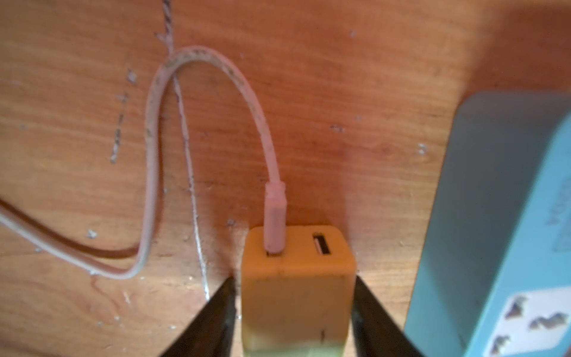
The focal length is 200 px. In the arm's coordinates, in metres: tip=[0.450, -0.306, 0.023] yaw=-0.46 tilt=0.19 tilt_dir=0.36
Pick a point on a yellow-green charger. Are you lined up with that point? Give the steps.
Yellow-green charger: at (296, 306)
Where the gripper would land: (288, 285)
Offset right in the picture ≈ 0.000 m
Offset up in the picture ≈ 0.017 m (measured in the arm's xy plane; from this camera angle, the point appears below the landing spot)
Picture right, in the arm's axes = (cos(yaw), sin(yaw)) = (cos(-0.46), sin(-0.46)) = (0.896, -0.444)
Picture up, in the arm's axes = (-sin(yaw), cos(yaw)) = (0.444, 0.896)
Move = offset right × picture right + offset up × picture up = 0.000 × (0.896, -0.444) + 0.017 × (0.444, 0.896) = (0.008, 0.015) m
New position = tip + move = (0.450, -0.306) + (0.008, 0.015) = (0.458, -0.291) m
Distance to move = √(0.008² + 0.015²) = 0.017 m
Lined up (within 0.02 m)? 0.017 < 0.02, so yes
